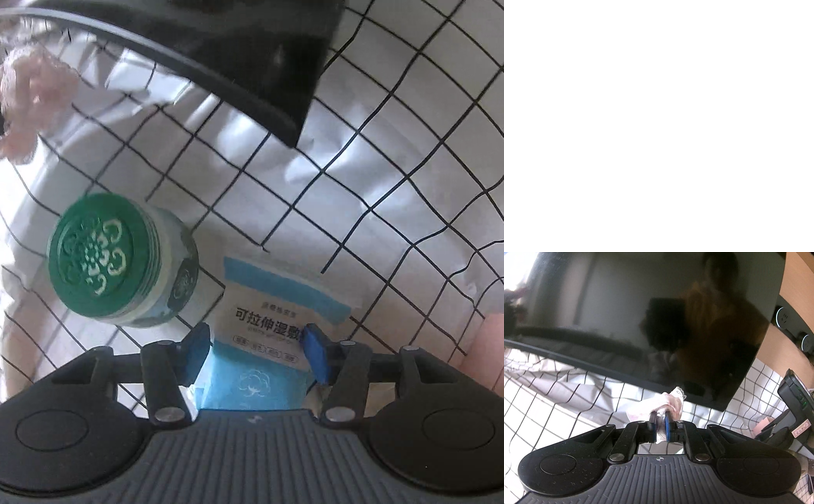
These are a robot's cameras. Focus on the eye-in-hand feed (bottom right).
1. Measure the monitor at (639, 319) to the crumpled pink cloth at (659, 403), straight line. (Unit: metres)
0.140 m.
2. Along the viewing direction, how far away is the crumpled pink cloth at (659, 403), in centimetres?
12.9 cm.
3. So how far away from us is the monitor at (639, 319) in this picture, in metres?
0.208 m.
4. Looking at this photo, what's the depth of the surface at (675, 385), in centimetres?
25.7 cm.
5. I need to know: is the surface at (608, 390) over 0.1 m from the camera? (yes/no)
Yes.
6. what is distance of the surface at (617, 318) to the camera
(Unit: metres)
0.207 m.
